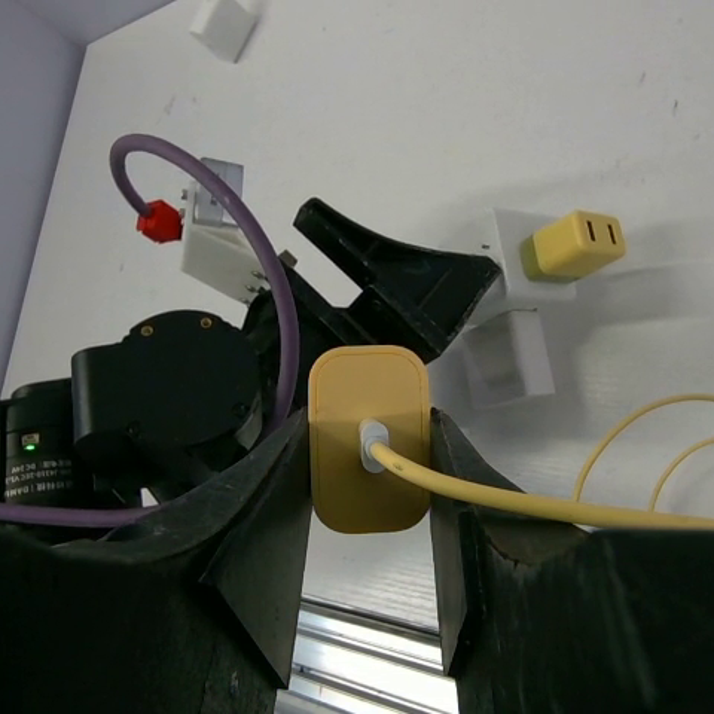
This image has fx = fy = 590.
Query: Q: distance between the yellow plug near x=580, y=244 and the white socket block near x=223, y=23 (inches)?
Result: Roughly 21.5 in.
